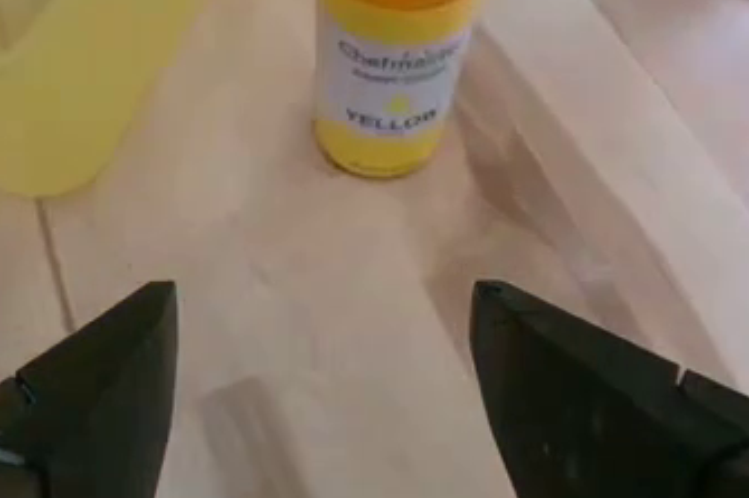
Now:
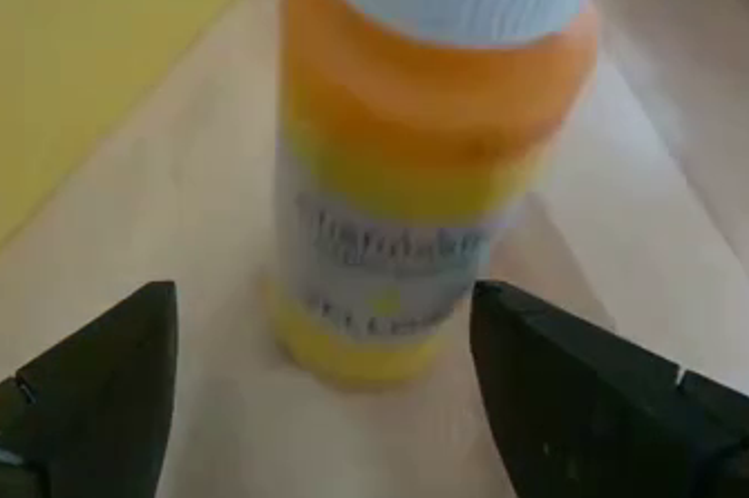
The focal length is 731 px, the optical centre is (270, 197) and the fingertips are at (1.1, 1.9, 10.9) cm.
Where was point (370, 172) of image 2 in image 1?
[382, 17]
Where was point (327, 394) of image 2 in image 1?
[366, 186]
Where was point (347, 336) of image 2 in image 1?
[377, 135]
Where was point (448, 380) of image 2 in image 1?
[447, 160]
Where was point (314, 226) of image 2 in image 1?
[351, 58]
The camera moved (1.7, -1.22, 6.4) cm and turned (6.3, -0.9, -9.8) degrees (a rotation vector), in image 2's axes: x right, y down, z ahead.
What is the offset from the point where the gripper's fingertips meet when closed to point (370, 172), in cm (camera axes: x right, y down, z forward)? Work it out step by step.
In image 1: (382, 17)
Lens distortion: small
Corrected for the turn = (382, 17) rotated by (-6.3, 0.9, 9.8) degrees = (413, 122)
Parallax in y = 122 - 172 = -50 px
Pixels from centre = 122 - 197 = -75 px
Depth = (focal length * move down - pixels from centre * move ahead) / parallax = (731 * (-1.22) - (-75) * 6.4) / (-50) = (-891.82 - (-480)) / (-50) = -411.82 / (-50) = 8.2 cm
Right of the camera = (x - centre x) * depth / focal length = (370 - 270) * 8.2 / 731 = 1.1 cm
Down from the camera = (y - centre y) * depth / focal length = (172 - 197) * 8.2 / 731 = -0.3 cm
From the fingertips = (right, down, depth) - fingertips = (1.1, -0.3, 8.2) - (1.1, 1.9, 10.9) = (0.0, -2.2, -2.7) cm
Between the fingers? no
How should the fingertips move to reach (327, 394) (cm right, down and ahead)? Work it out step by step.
In image 1: (366, 186)
Lens distortion: small
Corrected for the turn = (366, 186) rotated by (-6.3, 0.9, 9.8) degrees = (372, 284)
Parallax in y = 284 - 394 = -110 px
Pixels from centre = 284 - 197 = 87 px
Depth = (focal length * move down - pixels from centre * move ahead) / parallax = (731 * (-1.22) - 87 * 6.4) / (-110) = (-891.82 - 556.8) / (-110) = -1448.62 / (-110) = 13.2 cm
Right of the camera = (x - centre x) * depth / focal length = (327 - 270) * 13.2 / 731 = 1.0 cm
Down from the camera = (y - centre y) * depth / focal length = (394 - 197) * 13.2 / 731 = 3.6 cm
From the fingertips = (right, down, depth) - fingertips = (1.0, 3.6, 13.2) - (1.1, 1.9, 10.9) = (-0.1, 1.7, 2.3) cm
Between the fingers? no
